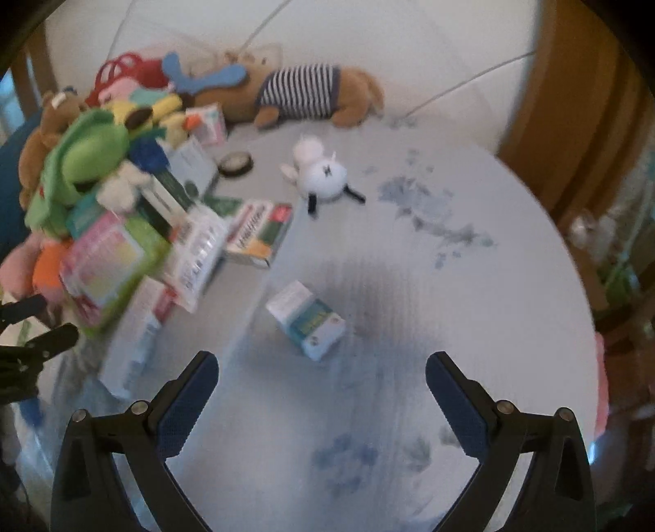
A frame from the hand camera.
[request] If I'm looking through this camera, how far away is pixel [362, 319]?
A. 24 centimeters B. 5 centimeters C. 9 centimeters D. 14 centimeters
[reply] A
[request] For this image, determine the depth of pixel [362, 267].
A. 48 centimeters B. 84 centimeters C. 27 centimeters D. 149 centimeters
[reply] C
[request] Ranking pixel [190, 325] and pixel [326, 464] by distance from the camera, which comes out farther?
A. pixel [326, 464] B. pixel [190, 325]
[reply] B
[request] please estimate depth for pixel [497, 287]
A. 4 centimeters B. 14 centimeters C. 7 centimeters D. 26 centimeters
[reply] D
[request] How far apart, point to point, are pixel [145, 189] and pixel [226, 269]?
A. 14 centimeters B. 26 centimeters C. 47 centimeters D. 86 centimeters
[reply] A
